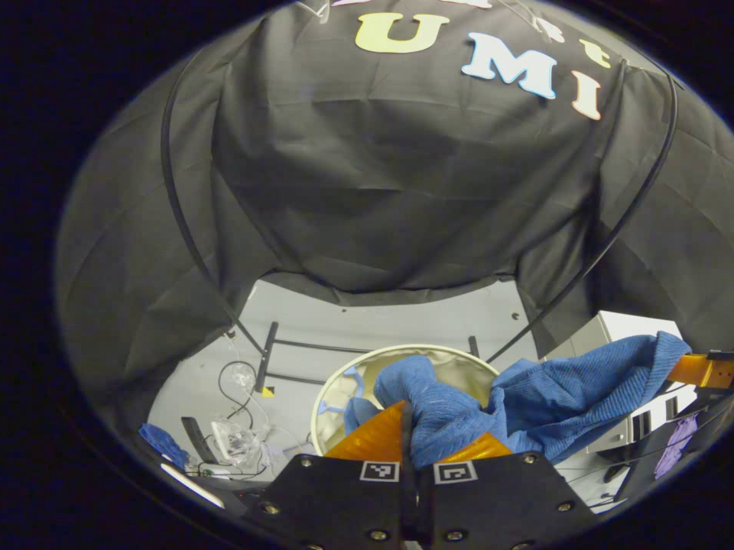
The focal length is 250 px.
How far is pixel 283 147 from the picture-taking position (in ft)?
2.232

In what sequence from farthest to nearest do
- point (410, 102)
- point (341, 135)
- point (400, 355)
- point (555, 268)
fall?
1. point (555, 268)
2. point (341, 135)
3. point (410, 102)
4. point (400, 355)

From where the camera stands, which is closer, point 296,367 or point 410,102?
point 410,102

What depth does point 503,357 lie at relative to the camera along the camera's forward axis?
837 millimetres

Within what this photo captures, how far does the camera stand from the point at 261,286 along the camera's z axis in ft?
3.340

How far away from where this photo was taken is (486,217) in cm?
83.3

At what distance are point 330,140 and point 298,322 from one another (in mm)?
745

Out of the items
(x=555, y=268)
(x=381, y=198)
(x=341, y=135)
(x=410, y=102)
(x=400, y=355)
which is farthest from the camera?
(x=555, y=268)

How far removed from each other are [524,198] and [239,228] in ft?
3.730

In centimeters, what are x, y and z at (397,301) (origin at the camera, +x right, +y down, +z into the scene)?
(12.6, 12.7, 102.1)

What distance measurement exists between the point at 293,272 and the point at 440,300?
2.225 feet

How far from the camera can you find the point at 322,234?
90.9 centimetres

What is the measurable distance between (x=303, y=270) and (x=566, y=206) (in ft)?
3.994

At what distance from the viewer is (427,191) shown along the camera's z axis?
0.764 m

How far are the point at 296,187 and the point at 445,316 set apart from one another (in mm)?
827

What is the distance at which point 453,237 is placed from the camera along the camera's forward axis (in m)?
0.902

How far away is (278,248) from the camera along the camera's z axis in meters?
0.991

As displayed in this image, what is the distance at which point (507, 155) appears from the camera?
0.639 meters

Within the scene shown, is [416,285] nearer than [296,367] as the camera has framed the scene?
No

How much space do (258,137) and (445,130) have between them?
2.045 ft

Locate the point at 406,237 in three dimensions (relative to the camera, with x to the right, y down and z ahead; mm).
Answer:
(145, -159, 897)

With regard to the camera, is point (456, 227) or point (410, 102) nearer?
point (410, 102)

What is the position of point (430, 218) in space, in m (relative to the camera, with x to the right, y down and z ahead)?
(0.226, -0.237, 0.838)
